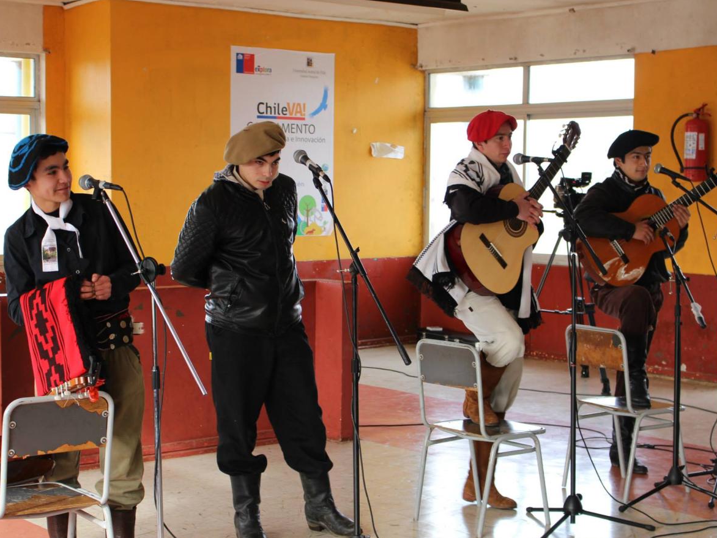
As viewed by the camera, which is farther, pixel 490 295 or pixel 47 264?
pixel 490 295

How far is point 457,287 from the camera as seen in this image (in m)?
4.44

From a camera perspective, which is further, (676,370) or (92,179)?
(676,370)

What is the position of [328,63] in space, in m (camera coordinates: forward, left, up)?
(8.93, 0.27, 1.85)

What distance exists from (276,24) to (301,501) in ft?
16.6

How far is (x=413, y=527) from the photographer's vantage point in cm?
431

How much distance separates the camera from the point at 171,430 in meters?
5.41

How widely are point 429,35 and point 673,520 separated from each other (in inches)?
239

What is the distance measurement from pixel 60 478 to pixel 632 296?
301cm

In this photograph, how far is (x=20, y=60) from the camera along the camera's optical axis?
8.11 m

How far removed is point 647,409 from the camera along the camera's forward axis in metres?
4.70

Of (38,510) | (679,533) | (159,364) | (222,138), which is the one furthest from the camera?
(222,138)

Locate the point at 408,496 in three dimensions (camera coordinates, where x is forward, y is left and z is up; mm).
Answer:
(4763, -242, -1091)

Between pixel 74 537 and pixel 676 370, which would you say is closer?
pixel 74 537

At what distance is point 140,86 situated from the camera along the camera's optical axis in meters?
7.87

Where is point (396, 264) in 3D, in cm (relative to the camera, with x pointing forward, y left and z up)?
(961, -36, 5)

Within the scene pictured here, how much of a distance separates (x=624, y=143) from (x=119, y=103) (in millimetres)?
4193

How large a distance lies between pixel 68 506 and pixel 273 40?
6.10m

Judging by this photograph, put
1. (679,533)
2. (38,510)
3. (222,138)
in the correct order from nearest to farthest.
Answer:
1. (38,510)
2. (679,533)
3. (222,138)

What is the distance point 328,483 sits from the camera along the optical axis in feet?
13.7

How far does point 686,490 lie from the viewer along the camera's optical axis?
4841 mm

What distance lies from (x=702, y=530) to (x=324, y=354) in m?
2.39

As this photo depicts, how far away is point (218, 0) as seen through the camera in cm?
802
